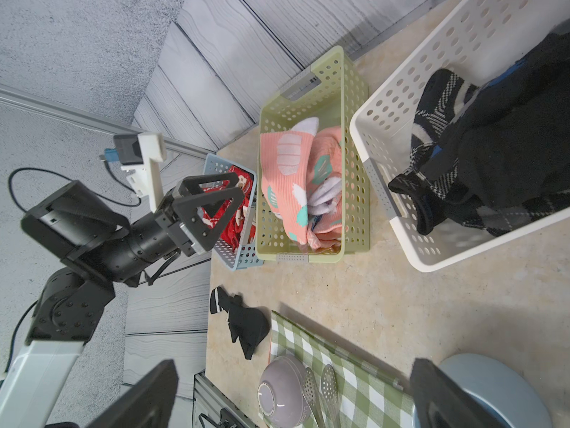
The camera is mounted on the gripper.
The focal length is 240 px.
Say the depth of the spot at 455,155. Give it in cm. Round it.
~22 centimetres
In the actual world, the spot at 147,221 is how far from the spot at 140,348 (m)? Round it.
~0.60 metres
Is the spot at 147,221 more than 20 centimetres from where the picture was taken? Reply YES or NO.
YES
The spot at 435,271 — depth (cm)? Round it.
~29 centimetres
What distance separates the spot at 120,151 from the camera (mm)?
~287 millimetres
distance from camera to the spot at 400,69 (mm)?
~276 millimetres
